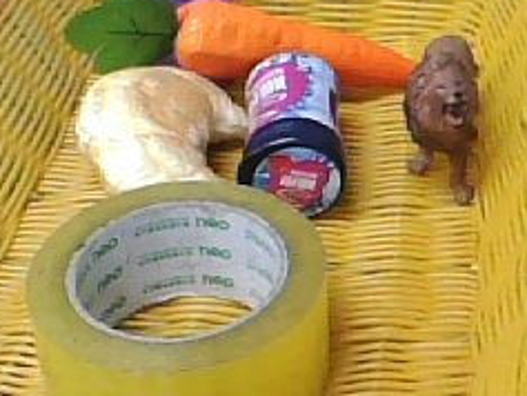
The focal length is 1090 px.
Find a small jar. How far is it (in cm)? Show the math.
Location: (294, 156)
Edge pixels: (250, 133), (339, 133)
Apparent span = 339 − 250 = 89 px
Real span ≈ 4.1 cm
Depth = focal length × real span / apparent span = 1090 × 4.1 / 89 = 50.2 cm
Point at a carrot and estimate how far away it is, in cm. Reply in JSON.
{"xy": [225, 36], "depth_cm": 55.3}
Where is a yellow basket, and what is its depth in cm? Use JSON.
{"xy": [472, 374], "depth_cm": 41.9}
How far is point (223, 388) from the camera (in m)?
0.366
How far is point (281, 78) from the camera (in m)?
0.532
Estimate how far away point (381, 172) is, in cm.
54.1
